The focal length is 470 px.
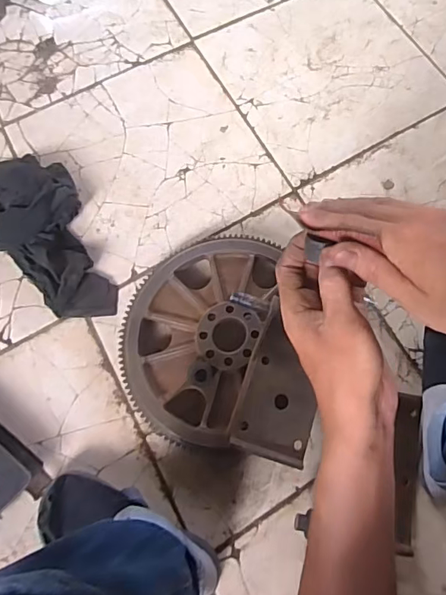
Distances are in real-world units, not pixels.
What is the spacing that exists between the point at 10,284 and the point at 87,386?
218 mm

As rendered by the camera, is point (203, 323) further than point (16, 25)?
No

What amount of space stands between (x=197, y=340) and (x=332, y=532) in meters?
0.434

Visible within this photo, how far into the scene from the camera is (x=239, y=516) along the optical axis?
709 millimetres

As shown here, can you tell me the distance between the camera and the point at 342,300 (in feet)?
0.965

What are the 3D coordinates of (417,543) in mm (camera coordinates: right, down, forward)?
(271, 328, 676)

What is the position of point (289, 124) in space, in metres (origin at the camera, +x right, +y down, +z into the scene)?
(0.129, -0.335, 0.853)

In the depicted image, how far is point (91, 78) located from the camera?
934 millimetres

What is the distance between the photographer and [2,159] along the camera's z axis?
90.1 centimetres

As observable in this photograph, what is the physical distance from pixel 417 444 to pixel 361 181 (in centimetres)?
43.9

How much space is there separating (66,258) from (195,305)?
0.225 meters

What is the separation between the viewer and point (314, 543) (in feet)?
1.077

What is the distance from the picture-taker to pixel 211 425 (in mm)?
709

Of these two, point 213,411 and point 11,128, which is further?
point 11,128

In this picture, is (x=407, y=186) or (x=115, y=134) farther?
(x=115, y=134)

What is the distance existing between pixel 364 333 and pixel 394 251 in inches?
2.36

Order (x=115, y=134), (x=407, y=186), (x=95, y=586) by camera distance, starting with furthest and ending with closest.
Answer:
(x=115, y=134) → (x=407, y=186) → (x=95, y=586)

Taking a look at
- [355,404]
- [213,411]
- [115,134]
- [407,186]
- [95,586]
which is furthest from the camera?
[115,134]

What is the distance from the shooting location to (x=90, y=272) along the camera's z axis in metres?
0.814

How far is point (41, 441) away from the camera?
769mm

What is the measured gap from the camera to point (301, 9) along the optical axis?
0.914 metres

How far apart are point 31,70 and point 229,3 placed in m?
0.432

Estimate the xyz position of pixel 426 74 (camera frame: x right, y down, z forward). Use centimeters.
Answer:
(41.4, -45.4, 85.0)
